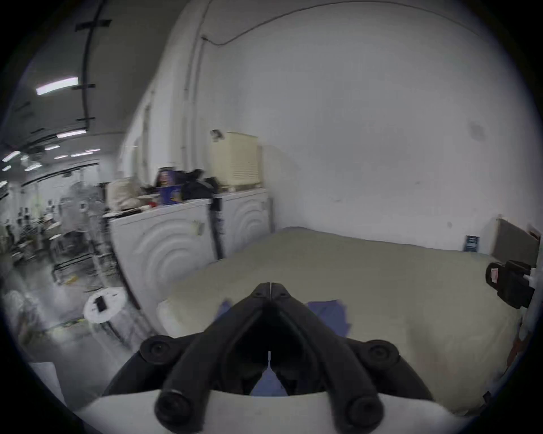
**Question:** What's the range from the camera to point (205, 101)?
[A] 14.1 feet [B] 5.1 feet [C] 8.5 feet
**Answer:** B

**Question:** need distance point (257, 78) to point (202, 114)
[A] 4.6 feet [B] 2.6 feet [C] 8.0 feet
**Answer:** B

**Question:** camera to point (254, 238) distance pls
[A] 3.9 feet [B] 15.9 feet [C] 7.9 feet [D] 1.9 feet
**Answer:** A

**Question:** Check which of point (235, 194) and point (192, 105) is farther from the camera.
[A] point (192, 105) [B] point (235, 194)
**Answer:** A

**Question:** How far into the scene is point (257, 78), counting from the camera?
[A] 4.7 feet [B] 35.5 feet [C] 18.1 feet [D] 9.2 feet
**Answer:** A

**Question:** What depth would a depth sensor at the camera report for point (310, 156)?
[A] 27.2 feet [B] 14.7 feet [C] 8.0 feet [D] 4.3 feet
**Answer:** D

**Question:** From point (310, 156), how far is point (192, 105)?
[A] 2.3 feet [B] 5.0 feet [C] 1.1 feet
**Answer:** B

